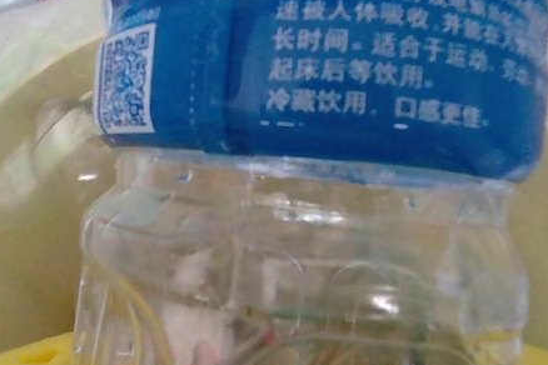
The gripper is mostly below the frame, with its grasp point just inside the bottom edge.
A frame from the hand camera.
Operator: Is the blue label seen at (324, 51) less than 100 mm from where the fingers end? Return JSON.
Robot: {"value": true}
